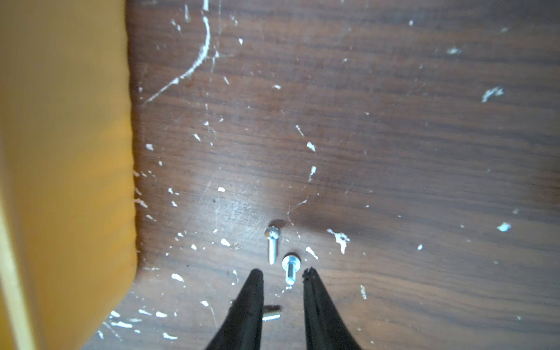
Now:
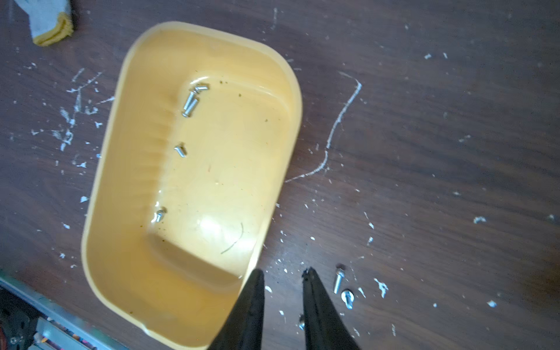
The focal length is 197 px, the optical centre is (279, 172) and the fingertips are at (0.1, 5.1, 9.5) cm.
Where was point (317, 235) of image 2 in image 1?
[227, 183]
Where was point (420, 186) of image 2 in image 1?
[389, 53]
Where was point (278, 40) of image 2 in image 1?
out of view
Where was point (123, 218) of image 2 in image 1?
out of view
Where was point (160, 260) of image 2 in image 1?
out of view
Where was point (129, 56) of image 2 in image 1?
out of view
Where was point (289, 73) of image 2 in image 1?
out of view
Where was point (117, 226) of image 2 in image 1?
out of view
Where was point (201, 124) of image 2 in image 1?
out of view
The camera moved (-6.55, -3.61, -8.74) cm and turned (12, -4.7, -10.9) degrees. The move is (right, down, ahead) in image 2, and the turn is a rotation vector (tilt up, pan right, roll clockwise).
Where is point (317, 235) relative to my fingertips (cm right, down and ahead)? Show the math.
Match in image 1: (227, 183)
Lens distortion: small
With the camera's turn undone = (227, 183) rotated by (-12, 4.7, 10.9) degrees = (238, 216)
Disparity in x = 238 − 317 = -79 px
Pixels from centre = 238 − 279 = -41 px
Depth = (focal length × move right − pixels from centre × move ahead) ÷ disparity = (197 × (-6.55) − (-41) × (-8.74)) ÷ (-79) = (-1290.35 − 358.34) ÷ (-79) = -1648.69 ÷ (-79) = 20.9 cm
Right of the camera ≈ 4.1 cm
Down from the camera ≈ 6.3 cm
Offset = (right, down, depth) − fingertips = (4.1, 6.3, 20.9) − (0.1, 5.1, 9.5) = (4.0, 1.2, 11.4) cm
Between the fingers? no
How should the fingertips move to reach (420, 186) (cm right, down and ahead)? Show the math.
Match in image 1: (389, 53)
Lens distortion: small
With the camera's turn undone = (389, 53) rotated by (-12, 4.7, 10.9) degrees = (417, 122)
Disparity in y = 122 − 186 = -64 px
Pixels from centre = 122 − 172 = -50 px
Depth = (focal length × move down − pixels from centre × move ahead) ÷ disparity = (197 × (-3.61) − (-50) × (-8.74)) ÷ (-64) = (-711.17 − 437) ÷ (-64) = -1148.17 ÷ (-64) = 17.9 cm
Right of the camera = (x − centre x) × depth ÷ focal length = (420 − 279) × 17.9 ÷ 197 = 12.8 cm
Down from the camera = (y − centre y) × depth ÷ focal length = (186 − 172) × 17.9 ÷ 197 = 1.3 cm
Offset = (right, down, depth) − fingertips = (12.8, 1.3, 17.9) − (0.1, 5.1, 9.5) = (12.7, -3.8, 8.4) cm
Between the fingers? no
